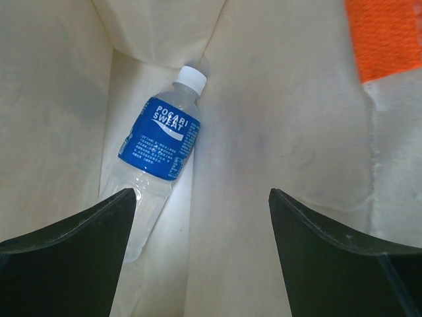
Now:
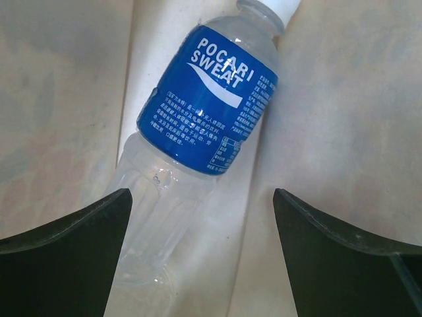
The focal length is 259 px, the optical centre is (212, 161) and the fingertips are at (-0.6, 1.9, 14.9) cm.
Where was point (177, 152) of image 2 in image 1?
[150, 168]
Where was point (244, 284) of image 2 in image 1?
[196, 267]
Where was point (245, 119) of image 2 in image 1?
[186, 146]
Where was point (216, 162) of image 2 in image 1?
[172, 172]
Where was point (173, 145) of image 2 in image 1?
[147, 165]
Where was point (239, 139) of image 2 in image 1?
[183, 158]
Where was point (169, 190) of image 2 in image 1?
[146, 192]
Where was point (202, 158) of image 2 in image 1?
[164, 170]
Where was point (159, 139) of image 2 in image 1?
[138, 162]
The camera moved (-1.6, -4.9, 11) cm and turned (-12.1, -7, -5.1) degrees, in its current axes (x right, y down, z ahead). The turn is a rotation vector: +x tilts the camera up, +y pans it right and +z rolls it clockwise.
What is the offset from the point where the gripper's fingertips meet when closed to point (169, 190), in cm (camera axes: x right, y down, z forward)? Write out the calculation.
Same point in image 1: (146, 192)
Lens distortion: small
Without the rotation = (146, 192) rotated by (12.1, 7, 5.1) degrees = (179, 133)
Disparity in y = 133 - 190 = -57 px
Pixels from centre = 133 - 161 = -28 px
Depth = (focal length · move down - pixels from centre · move ahead) / disparity = (259 · (-4.9) - (-28) · 11) / (-57) = (-1269.1 - (-308)) / (-57) = -961.1 / (-57) = 16.9 cm
Right of the camera = (x - centre x) · depth / focal length = (169 - 212) · 16.9 / 259 = -2.8 cm
Down from the camera = (y - centre y) · depth / focal length = (190 - 161) · 16.9 / 259 = 1.9 cm
From the fingertips = (right, down, depth) - fingertips = (-2.8, 1.9, 16.9) - (-0.6, 1.9, 14.9) = (-2.2, 0.0, 2.0) cm
Between the fingers? maybe
